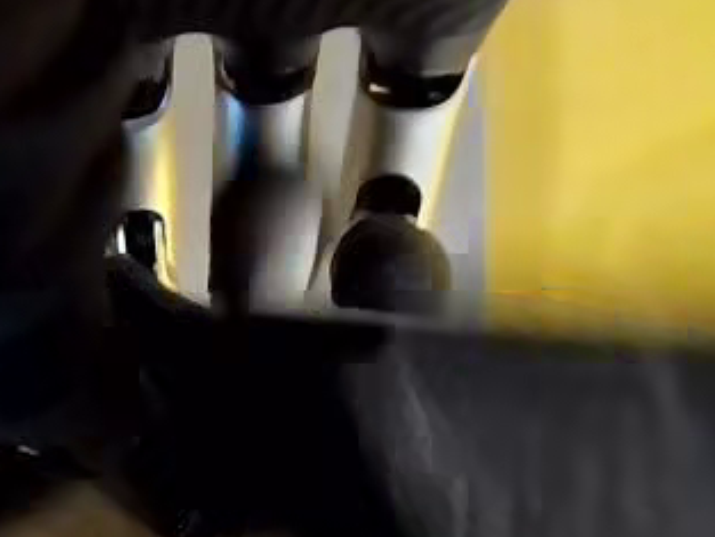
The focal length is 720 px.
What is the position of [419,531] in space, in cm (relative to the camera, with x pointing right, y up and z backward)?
(0.9, -3.7, -10.3)

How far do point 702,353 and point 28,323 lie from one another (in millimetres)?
73

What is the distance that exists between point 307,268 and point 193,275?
0.025 m

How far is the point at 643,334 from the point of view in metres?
0.088

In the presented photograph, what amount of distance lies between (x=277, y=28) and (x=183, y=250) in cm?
6.2

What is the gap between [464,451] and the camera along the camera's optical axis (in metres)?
0.098

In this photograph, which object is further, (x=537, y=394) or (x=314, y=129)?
(x=314, y=129)

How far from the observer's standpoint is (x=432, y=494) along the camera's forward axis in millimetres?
101

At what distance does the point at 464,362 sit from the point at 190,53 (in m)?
0.085

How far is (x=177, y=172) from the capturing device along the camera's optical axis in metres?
0.137

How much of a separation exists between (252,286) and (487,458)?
0.052 m

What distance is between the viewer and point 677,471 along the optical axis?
0.088 m

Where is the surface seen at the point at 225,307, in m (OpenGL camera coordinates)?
(-0.023, -0.007, -0.125)

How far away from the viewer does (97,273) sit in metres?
0.078

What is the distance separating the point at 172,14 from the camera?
7.6 centimetres

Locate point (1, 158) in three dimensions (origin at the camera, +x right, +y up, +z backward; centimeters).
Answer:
(-3.0, 1.0, -5.9)

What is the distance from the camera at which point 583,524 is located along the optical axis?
9.3 centimetres

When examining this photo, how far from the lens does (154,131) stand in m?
0.127

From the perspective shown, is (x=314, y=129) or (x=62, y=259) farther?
(x=314, y=129)

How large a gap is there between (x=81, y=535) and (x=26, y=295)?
0.314 feet
